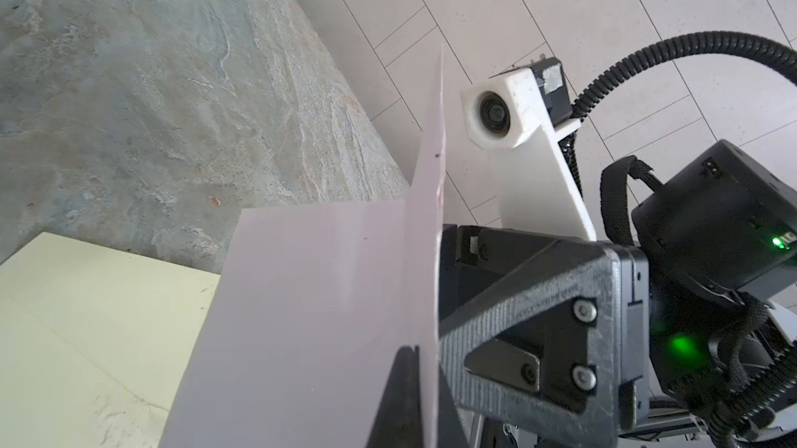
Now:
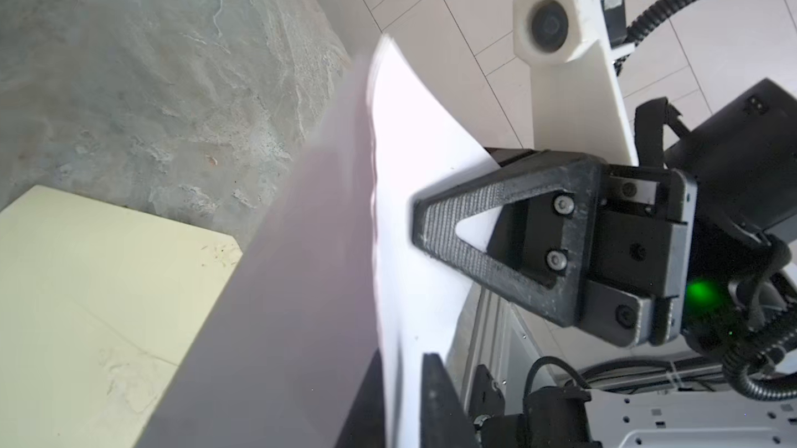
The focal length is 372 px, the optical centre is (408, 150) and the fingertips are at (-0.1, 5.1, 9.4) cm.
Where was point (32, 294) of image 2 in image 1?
[32, 342]
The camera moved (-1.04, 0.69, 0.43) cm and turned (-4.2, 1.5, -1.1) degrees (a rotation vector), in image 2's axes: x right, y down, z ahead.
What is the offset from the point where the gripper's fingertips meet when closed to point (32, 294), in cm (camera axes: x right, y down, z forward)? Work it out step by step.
Same point in image 1: (32, 342)
Lens distortion: small, but non-square pixels can throw off triangulation
Depth ≈ 20.8 cm
Right of the camera ≈ -21.1 cm
Down from the camera ≈ 7.5 cm
Offset = (right, down, depth) − fingertips = (-21.1, 7.5, 20.8) − (-0.1, 5.1, 9.4) = (-21.0, 2.4, 11.4) cm
Between the fingers? no
